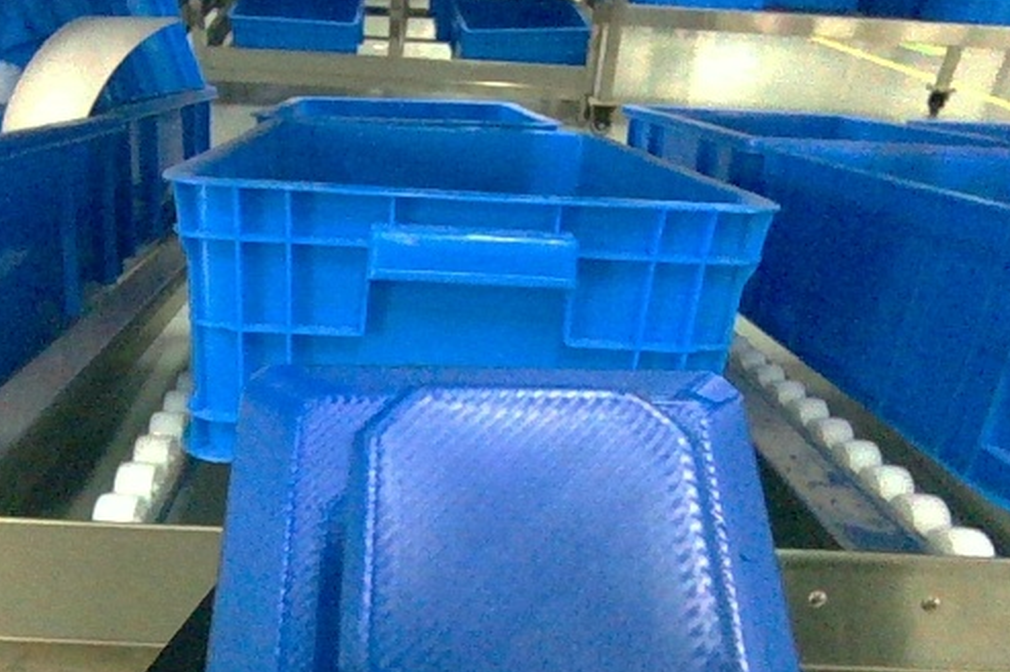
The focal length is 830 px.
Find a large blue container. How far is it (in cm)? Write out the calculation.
Location: (505, 644)
Endpoints: (214, 614), (785, 614)
Span in pixels = 785 - 214 = 571 px
Actual span ≈ 4.4 cm
Distance = focal length × actual span / span in pixels = 830 × 4.4 / 571 = 6.4 cm
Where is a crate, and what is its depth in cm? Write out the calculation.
Location: (349, 244)
Endpoints: (191, 301), (758, 197)
Span in pixels = √((758 - 191)² + (301 - 197)²) = 576 px
Actual span ≈ 30.7 cm
Distance = focal length × actual span / span in pixels = 830 × 30.7 / 576 = 44.2 cm
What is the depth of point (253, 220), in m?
0.415
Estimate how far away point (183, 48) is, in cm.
109.8
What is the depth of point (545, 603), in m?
0.061
